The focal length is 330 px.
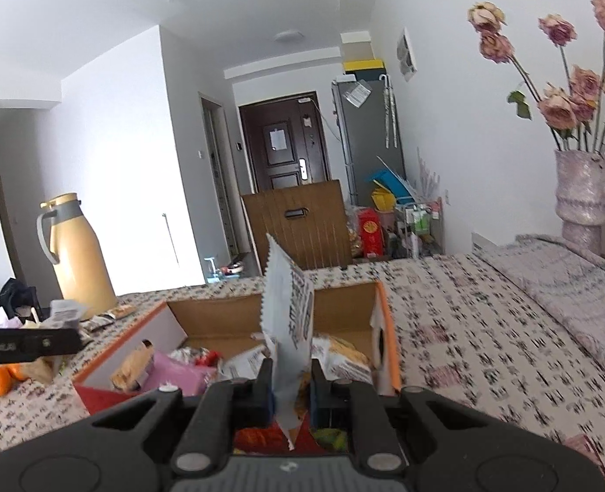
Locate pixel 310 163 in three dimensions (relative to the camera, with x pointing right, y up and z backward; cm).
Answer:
(11.9, 121.2, -469.4)

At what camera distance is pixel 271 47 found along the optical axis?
144.70 inches

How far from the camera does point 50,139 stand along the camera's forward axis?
2647mm

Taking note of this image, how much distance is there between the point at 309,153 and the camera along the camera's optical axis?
4.661 m

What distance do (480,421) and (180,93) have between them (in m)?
3.373

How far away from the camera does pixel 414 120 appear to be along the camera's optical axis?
224.1 centimetres

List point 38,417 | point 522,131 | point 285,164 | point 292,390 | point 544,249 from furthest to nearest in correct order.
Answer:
point 285,164
point 522,131
point 544,249
point 38,417
point 292,390

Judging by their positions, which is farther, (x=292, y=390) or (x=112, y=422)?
(x=292, y=390)

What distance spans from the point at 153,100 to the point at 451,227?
2612mm

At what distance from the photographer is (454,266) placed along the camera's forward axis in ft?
1.993

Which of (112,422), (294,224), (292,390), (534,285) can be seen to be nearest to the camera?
(112,422)

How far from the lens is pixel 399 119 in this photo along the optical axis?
2.762 meters

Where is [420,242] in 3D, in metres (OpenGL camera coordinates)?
(0.755, 0.039, -1.999)

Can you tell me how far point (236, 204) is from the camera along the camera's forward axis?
4.050 meters

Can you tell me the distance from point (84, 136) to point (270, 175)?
274.1 centimetres

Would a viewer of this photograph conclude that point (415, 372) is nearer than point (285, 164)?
Yes

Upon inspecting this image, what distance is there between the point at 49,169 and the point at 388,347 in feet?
12.757

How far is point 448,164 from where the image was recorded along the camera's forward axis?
5.528ft

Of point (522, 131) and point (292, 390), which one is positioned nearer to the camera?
point (292, 390)

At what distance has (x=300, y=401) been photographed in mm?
108

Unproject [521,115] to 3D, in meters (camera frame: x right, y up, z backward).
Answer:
(0.437, 0.278, -0.509)

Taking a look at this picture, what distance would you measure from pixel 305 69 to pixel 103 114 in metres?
2.892

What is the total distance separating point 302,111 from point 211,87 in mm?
1402
